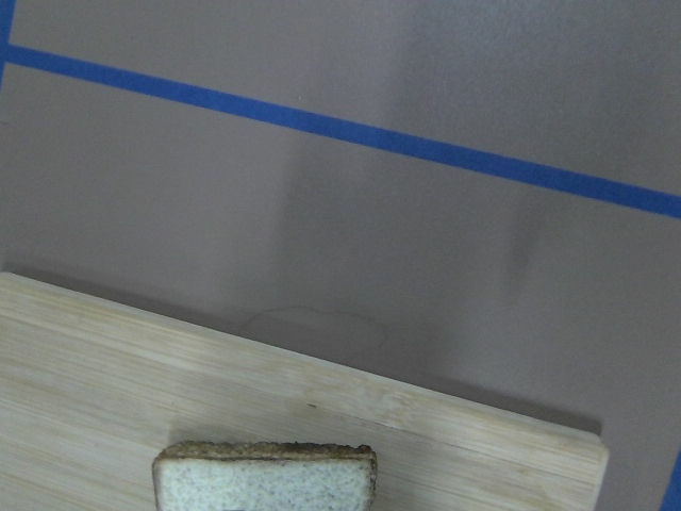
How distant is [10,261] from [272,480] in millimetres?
195

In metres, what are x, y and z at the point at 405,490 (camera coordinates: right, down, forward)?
(0.031, 0.115, 0.239)

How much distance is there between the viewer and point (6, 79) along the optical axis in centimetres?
27.6

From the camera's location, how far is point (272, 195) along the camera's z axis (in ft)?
0.843

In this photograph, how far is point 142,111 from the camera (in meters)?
0.265

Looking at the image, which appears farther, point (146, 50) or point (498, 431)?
point (146, 50)

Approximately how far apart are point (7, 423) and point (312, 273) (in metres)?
0.189

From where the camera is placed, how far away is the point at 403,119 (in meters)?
0.244

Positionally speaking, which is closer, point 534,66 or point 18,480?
point 534,66

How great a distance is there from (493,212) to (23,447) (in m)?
0.281

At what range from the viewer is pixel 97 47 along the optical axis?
0.876 feet

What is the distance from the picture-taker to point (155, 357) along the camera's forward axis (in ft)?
0.835

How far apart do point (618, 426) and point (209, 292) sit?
21.7 cm

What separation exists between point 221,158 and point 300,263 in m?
0.070

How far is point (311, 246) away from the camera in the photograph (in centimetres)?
25.5

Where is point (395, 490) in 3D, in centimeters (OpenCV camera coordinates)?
(2.6, 11.5, 24.0)

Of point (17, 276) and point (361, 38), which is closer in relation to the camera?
point (361, 38)

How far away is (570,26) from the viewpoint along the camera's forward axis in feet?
0.756

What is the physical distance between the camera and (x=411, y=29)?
9.51 inches

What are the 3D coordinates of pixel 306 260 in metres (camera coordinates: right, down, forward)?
(-0.018, 0.003, 0.256)

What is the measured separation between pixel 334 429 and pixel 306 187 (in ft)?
0.401
